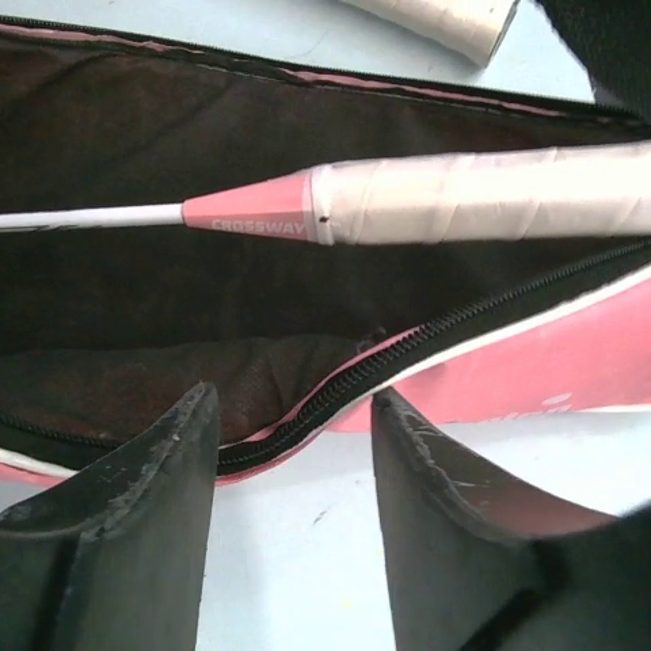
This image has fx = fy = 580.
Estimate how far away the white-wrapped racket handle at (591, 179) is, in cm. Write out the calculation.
Physical span ≈ 2.5 cm
Edges: (589, 147), (595, 235)
Span in the image = √((595 − 589)² + (235 − 147)²) = 88 px
Depth = focal length × physical span / span in the image = 580 × 2.5 / 88 = 16.5 cm
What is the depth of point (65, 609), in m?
0.053
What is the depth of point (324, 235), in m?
0.180
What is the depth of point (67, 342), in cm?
28.9
